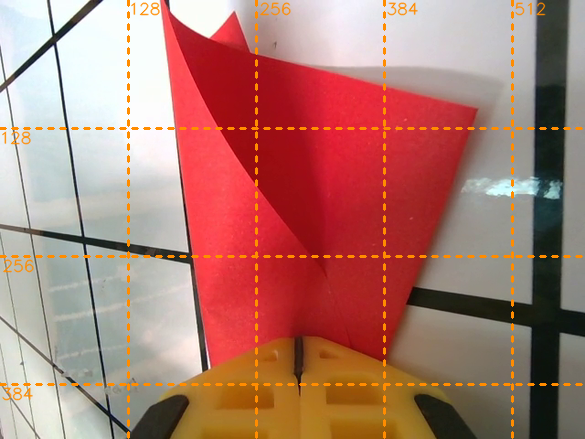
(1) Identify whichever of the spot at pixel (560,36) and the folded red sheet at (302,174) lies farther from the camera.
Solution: the folded red sheet at (302,174)
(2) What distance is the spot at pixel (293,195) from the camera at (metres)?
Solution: Roughly 0.081 m.
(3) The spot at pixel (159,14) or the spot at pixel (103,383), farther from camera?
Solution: It's the spot at pixel (103,383).
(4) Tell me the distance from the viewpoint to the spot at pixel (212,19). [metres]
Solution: Depth: 0.100 m.
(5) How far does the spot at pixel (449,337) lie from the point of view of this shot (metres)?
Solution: Maybe 0.070 m.
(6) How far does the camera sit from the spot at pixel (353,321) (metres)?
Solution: Looks like 0.080 m.
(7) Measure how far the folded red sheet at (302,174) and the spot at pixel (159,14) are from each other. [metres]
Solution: Around 0.080 m.
